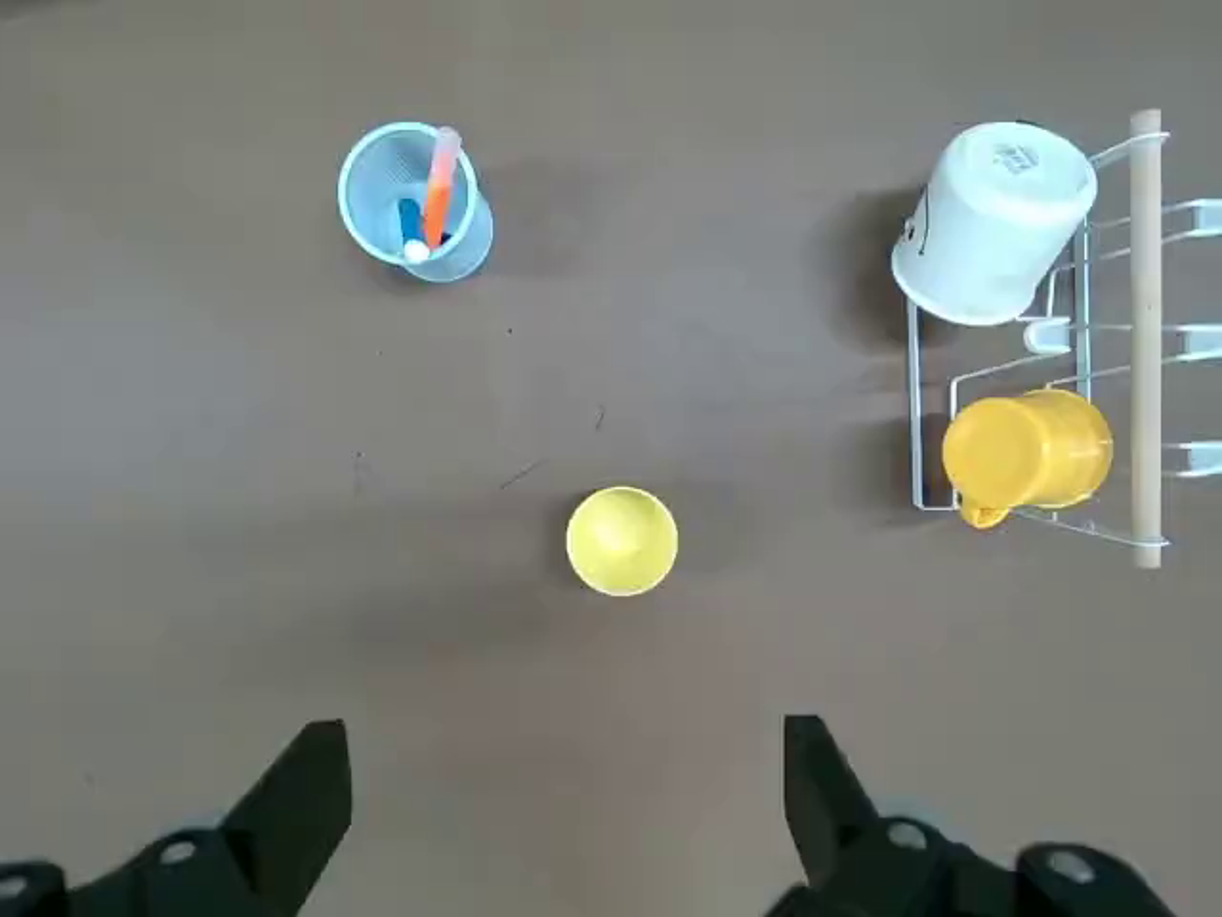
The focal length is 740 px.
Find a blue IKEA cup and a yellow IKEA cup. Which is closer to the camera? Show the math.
Blue IKEA cup: pixel (384, 170), depth ≈ 50.3 cm
Yellow IKEA cup: pixel (1037, 447), depth ≈ 41.6 cm
Comparison: 41.6 < 50.3
Closer to the camera: yellow IKEA cup
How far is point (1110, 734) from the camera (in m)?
0.593
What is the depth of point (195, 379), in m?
0.584
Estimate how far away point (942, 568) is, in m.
0.585
